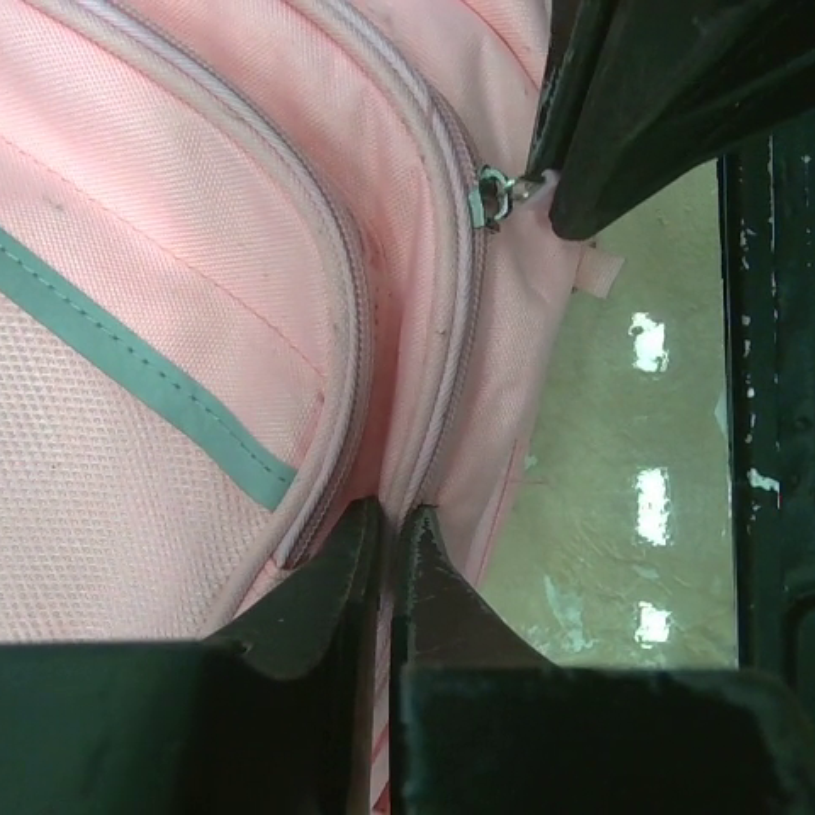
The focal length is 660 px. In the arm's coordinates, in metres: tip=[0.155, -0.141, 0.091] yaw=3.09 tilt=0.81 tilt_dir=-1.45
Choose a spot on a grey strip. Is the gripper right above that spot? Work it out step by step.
Grey strip: pixel (5, 264)
Spot straight below the gripper: (393, 522)
Gap right in the image ~ -0.075 m
Gap up in the image ~ 0.054 m
Image right, in the arm's axes = (cos(yaw), sin(yaw)) = (cos(3.09), sin(3.09)) = (-0.999, 0.052)
Image up, in the arm's axes = (-sin(yaw), cos(yaw)) = (-0.052, -0.999)
Move = gap right * image right + gap up * image up = -0.075 * (-0.999, 0.052) + 0.054 * (-0.052, -0.999) = (0.072, -0.058) m
Target = tip + move = (0.155, -0.141) + (0.072, -0.058) = (0.227, -0.199) m
Distance to move = sqrt(0.072**2 + (-0.058)**2) = 0.092 m
Lined up (within 0.02 m)? 0.092 >= 0.02, so no
